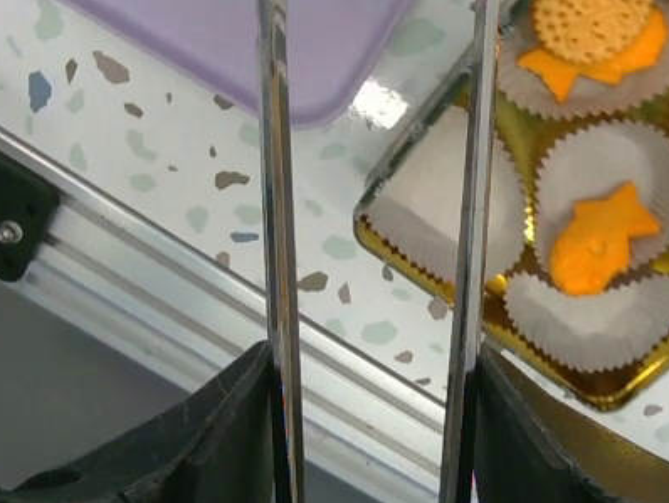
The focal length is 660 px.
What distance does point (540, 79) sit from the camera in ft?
0.977

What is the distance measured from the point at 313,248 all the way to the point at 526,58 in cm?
15.1

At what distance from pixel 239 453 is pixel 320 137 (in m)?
0.256

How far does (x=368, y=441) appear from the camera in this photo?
0.420 m

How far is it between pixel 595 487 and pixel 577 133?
25.6cm

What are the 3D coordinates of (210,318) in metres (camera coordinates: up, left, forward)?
(-0.040, 0.073, 0.399)

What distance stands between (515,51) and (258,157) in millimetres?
141

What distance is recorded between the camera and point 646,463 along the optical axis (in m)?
0.078

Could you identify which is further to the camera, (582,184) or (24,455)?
(24,455)

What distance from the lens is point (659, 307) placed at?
0.325 metres

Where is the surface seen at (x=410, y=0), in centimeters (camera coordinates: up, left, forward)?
(11.3, -3.5, 30.2)

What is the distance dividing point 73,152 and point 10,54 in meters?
0.056

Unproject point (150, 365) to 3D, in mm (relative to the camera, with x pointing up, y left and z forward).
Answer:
(-71, 114, 418)

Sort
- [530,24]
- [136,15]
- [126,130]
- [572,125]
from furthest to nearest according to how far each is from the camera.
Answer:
[126,130] → [136,15] → [572,125] → [530,24]

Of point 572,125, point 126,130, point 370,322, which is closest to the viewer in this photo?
point 572,125

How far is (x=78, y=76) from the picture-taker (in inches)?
13.80

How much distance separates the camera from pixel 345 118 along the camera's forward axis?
33.8 centimetres

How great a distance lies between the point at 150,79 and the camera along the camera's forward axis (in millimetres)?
345

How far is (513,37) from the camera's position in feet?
0.942

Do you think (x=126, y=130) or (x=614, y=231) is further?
(x=126, y=130)

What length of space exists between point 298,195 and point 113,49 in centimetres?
11.7

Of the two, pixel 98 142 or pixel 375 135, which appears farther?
pixel 98 142

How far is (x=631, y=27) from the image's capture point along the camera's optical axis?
0.870 feet
